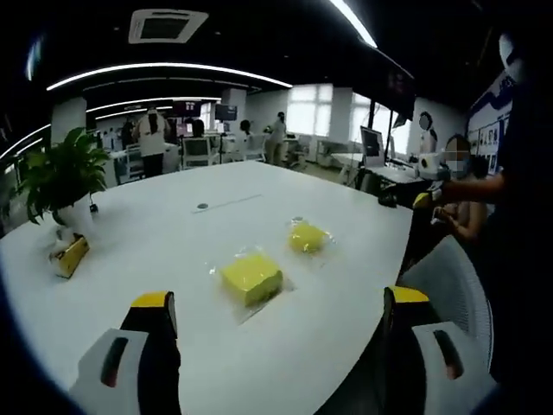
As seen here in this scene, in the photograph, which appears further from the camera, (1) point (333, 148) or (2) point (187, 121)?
(1) point (333, 148)

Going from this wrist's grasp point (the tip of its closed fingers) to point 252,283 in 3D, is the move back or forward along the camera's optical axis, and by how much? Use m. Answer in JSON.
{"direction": "forward", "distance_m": 0.142}

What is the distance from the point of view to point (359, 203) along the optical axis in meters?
0.73

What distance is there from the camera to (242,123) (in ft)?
10.06

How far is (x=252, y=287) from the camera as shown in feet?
0.85

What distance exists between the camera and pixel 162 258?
333mm

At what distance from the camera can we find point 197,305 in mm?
249

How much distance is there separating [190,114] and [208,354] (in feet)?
11.79

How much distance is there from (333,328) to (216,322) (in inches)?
7.10

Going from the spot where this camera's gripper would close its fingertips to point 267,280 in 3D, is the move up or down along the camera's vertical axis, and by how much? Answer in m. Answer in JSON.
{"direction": "down", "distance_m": 0.068}

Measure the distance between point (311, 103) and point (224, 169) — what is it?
497.0cm

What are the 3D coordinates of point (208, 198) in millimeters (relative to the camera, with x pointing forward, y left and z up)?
(653, 267, 35)

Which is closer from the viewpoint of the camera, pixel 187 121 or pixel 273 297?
pixel 273 297

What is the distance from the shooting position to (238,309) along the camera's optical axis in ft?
0.84

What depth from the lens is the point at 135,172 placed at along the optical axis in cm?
215.8

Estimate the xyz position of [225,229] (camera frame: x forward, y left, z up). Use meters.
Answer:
(0.475, 0.147, -0.058)

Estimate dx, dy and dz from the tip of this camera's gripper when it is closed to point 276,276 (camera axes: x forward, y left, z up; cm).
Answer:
(17.3, 0.2, -6.6)

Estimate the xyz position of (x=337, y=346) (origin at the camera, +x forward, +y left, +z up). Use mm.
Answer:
(202, -84, -203)

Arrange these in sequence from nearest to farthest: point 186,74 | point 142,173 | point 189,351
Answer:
point 189,351, point 142,173, point 186,74

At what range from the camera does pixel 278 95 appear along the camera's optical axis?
5.39 meters

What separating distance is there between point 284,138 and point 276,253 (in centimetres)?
473.3

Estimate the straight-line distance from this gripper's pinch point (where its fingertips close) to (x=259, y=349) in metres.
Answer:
0.16

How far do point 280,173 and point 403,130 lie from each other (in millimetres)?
4122

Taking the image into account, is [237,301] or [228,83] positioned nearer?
[237,301]

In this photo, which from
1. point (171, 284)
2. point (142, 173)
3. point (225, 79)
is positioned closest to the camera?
point (171, 284)

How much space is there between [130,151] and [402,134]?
18.099ft

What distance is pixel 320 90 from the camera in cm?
457.6
